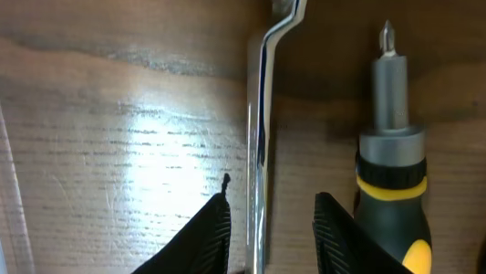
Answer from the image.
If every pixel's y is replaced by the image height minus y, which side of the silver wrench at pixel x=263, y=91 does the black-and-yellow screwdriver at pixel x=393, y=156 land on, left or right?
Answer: right
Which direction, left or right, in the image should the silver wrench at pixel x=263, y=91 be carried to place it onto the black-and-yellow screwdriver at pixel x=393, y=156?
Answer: right
